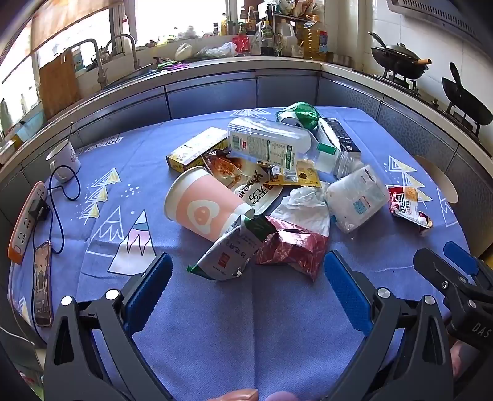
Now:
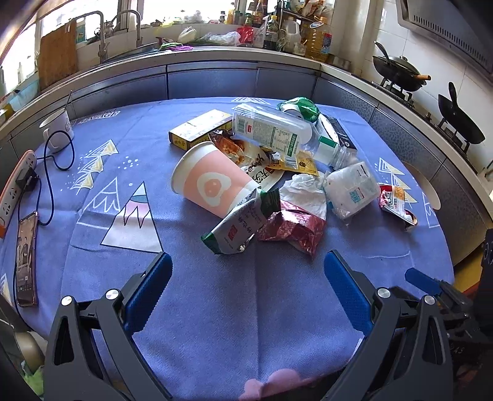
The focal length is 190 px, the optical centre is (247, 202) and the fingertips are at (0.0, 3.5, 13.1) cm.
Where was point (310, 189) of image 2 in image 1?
[310, 204]
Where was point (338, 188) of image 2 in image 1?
[340, 200]
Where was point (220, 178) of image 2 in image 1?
[208, 205]
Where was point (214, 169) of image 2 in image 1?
[202, 196]
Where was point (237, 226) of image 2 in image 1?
[228, 252]
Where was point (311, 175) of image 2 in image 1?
[312, 188]
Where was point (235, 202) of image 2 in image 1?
[224, 228]
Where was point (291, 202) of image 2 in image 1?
[288, 221]
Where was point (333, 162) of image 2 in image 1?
[335, 169]
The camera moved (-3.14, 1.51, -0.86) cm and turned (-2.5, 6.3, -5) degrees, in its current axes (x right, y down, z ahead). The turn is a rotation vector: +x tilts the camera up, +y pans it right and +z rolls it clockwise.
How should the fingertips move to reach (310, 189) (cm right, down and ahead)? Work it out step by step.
In image 1: (310, 204)
Lens distortion: small
With the camera's turn undone = (310, 204) rotated by (2.5, -6.3, 5) degrees = (288, 200)
Disparity in x = 288 − 310 = -22 px
Pixels from centre = 288 − 247 = 41 px
Depth = (focal length × move right − pixels from centre × move ahead) ÷ disparity = (190 × (-3.14) − 41 × (-0.86)) ÷ (-22) = (-596.6 − (-35.26)) ÷ (-22) = -561.34 ÷ (-22) = 25.5 cm
Right of the camera ≈ 8.7 cm
Down from the camera ≈ -1.8 cm
From the fingertips = (right, down, depth) − fingertips = (8.7, -1.8, 25.5) − (0.0, 3.5, 13.1) = (8.7, -5.3, 12.4) cm
Would closing now pinch that exact spot? no
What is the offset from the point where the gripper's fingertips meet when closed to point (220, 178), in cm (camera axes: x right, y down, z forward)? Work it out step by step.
In image 1: (208, 205)
Lens distortion: small
With the camera's turn undone = (208, 205) rotated by (2.5, -6.3, 5) degrees = (186, 192)
Disparity in x = 186 − 220 = -34 px
Pixels from centre = 186 − 247 = -61 px
Depth = (focal length × move right − pixels from centre × move ahead) ÷ disparity = (190 × (-3.14) − (-61) × (-0.86)) ÷ (-34) = (-596.6 − 52.46) ÷ (-34) = -649.06 ÷ (-34) = 19.1 cm
Right of the camera = (x − centre x) × depth ÷ focal length = (220 − 247) × 19.1 ÷ 190 = -2.7 cm
Down from the camera = (y − centre y) × depth ÷ focal length = (178 − 202) × 19.1 ÷ 190 = -2.4 cm
From the fingertips = (right, down, depth) − fingertips = (-2.7, -2.4, 19.1) − (0.0, 3.5, 13.1) = (-2.7, -5.9, 6.0) cm
Would closing now pinch that exact spot? no
